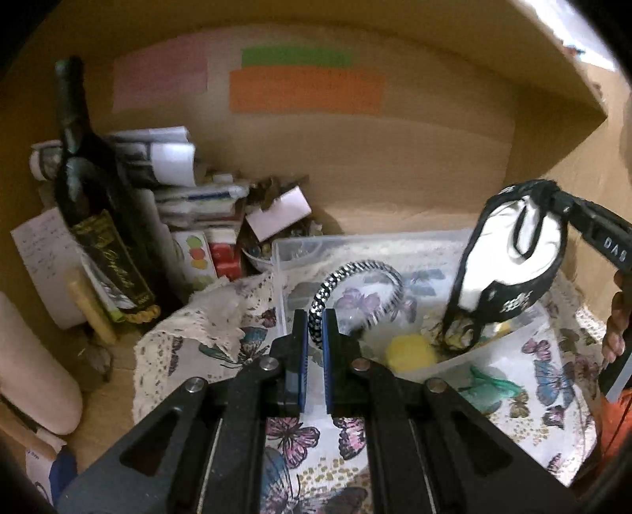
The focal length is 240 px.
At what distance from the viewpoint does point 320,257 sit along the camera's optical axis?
0.875 feet

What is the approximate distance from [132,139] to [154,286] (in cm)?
13.0

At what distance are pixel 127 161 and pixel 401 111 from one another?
0.335m

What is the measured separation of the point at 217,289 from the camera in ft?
0.679

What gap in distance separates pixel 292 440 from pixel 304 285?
170mm

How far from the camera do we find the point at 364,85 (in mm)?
257

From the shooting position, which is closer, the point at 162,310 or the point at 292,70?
the point at 162,310

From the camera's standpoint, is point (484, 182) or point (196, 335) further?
point (484, 182)

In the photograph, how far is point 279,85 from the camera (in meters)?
0.242

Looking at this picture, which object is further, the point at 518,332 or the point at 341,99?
the point at 341,99

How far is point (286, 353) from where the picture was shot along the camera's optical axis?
0.089 metres

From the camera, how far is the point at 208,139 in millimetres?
263

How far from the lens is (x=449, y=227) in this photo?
422mm

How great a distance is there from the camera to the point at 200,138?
26.0 cm

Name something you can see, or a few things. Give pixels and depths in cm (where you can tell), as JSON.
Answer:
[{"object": "yellow pom-pom", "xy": [411, 350], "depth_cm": 17.2}, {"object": "black-and-white braided headband", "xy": [362, 273]}, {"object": "black-and-white fabric face mask", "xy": [510, 269]}, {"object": "dark scrunchie", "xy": [458, 330]}, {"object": "butterfly-print cloth", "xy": [553, 380]}, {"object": "white roll", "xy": [32, 368]}]

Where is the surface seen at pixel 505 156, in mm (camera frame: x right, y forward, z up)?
(375, 342, 197)

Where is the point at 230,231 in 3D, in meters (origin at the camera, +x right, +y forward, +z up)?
(-0.085, 0.232, 0.025)

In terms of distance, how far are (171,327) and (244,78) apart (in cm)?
28.1
